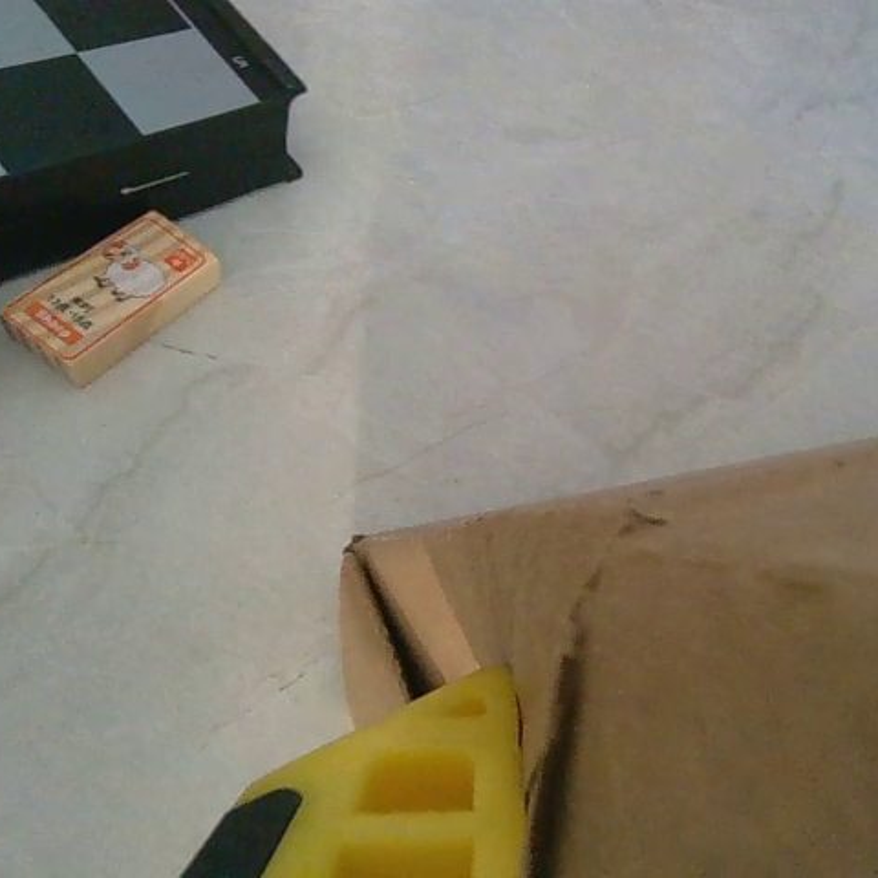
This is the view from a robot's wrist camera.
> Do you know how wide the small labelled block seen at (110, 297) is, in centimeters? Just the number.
3.2
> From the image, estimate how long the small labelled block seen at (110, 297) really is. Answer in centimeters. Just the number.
6.1
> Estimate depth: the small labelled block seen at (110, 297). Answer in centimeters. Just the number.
22.2
